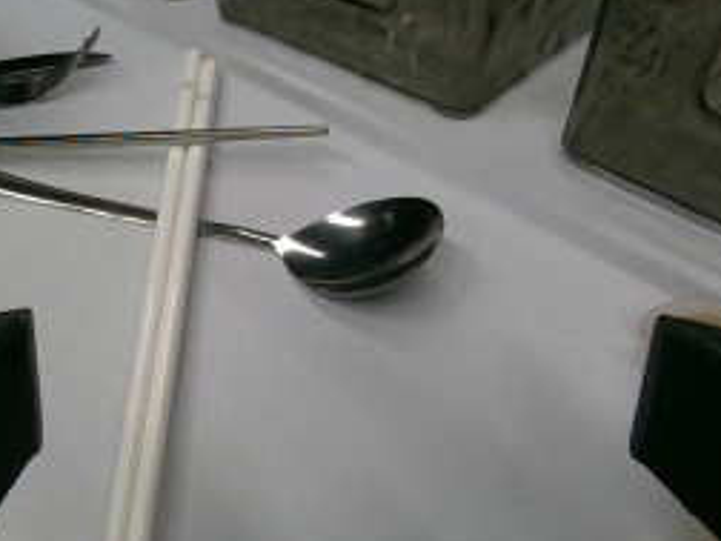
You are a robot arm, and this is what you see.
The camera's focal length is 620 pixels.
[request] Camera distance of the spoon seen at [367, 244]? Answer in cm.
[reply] approx. 17.1 centimeters
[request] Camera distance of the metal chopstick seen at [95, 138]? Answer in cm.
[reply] approx. 23.2 centimeters
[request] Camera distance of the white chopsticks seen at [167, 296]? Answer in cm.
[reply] approx. 18.1 centimeters
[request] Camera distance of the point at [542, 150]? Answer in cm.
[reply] approx. 22.2 centimeters
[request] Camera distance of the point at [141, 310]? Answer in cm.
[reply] approx. 17.8 centimeters
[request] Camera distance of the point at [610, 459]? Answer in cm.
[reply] approx. 14.6 centimeters
